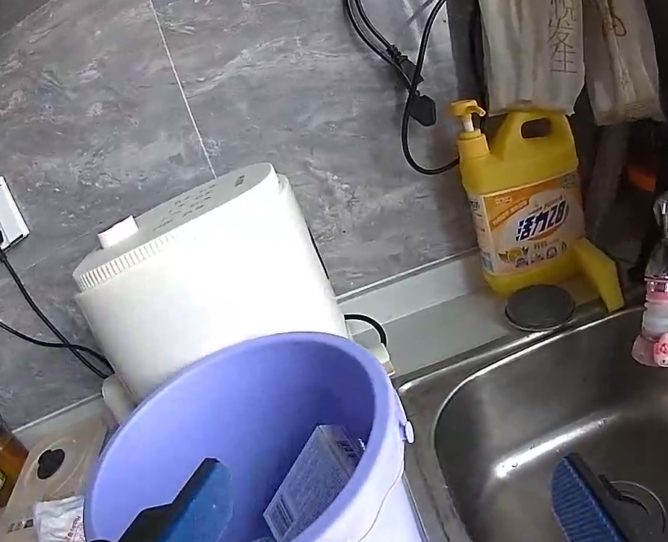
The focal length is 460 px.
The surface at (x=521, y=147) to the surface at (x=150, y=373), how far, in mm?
about 431 mm

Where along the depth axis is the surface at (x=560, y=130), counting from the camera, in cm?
about 46.8 cm

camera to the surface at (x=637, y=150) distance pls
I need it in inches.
about 19.2 in

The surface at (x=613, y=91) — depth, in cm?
about 43.2 cm

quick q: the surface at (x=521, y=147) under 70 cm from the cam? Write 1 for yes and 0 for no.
1

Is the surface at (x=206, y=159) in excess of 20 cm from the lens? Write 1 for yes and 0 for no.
1

